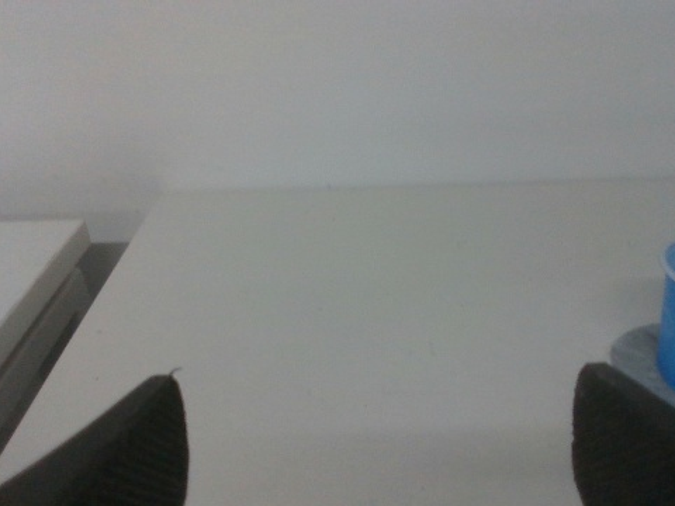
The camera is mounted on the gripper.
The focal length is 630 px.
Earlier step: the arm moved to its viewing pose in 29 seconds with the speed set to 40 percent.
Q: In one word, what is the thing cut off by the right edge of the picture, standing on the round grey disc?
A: Cup
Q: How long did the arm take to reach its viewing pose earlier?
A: 29 seconds
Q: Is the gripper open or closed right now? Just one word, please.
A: Open
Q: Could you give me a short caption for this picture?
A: A robot gripper faces a mostly empty pale table, with a blue item partly in view on the right.
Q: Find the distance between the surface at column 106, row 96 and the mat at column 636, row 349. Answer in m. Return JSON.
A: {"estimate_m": 0.496}
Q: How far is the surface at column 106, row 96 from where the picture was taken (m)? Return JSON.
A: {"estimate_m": 0.601}
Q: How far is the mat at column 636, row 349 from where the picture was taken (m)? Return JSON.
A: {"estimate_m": 0.398}
